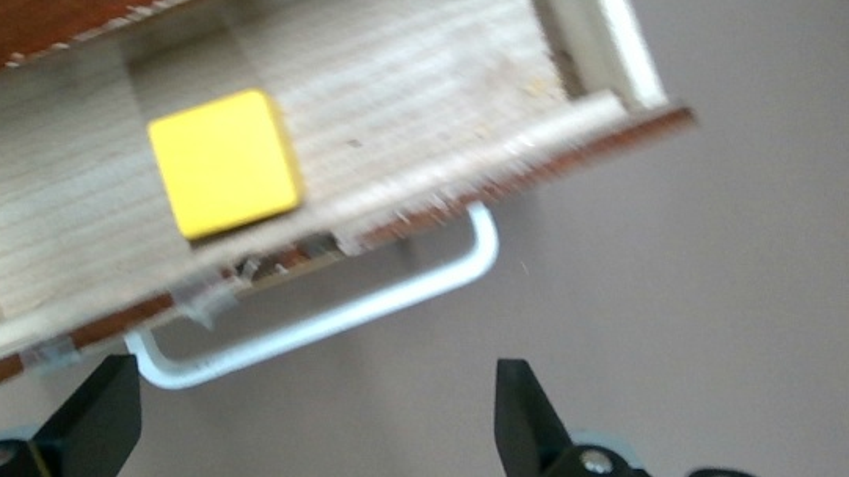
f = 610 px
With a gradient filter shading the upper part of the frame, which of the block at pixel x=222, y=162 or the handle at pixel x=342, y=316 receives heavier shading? The block.
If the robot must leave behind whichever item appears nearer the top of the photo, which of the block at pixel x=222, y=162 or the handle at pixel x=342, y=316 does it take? The handle.
